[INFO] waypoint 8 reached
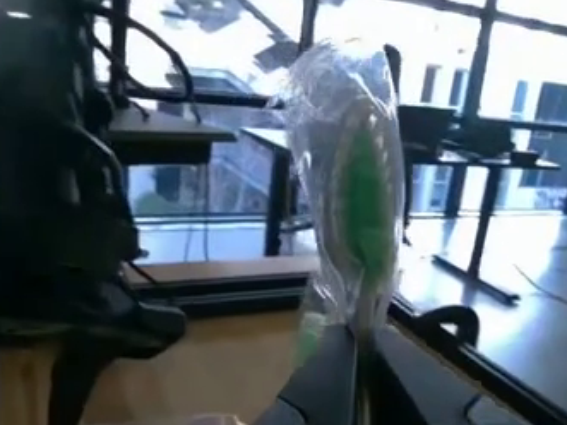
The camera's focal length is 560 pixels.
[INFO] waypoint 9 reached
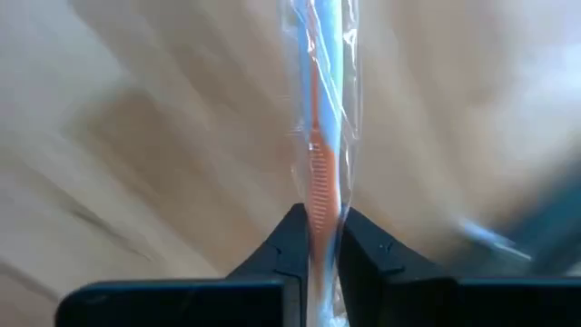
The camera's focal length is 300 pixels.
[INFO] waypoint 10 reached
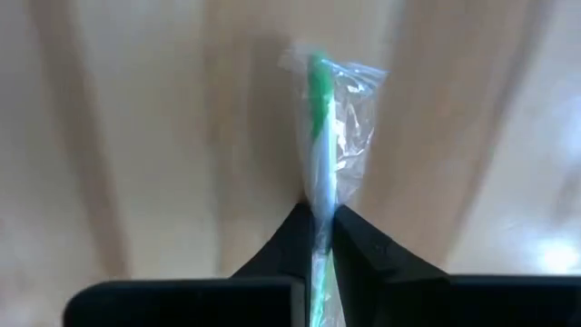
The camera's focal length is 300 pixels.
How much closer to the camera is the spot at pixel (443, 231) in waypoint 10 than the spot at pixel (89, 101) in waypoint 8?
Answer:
0.25 m
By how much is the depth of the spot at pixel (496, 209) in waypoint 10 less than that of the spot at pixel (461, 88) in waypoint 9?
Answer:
0.04 m
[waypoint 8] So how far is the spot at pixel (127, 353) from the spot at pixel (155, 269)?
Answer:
0.37 m
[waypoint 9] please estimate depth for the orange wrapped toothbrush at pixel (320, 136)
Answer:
0.09 m
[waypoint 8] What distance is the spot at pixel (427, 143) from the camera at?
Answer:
2.59 m
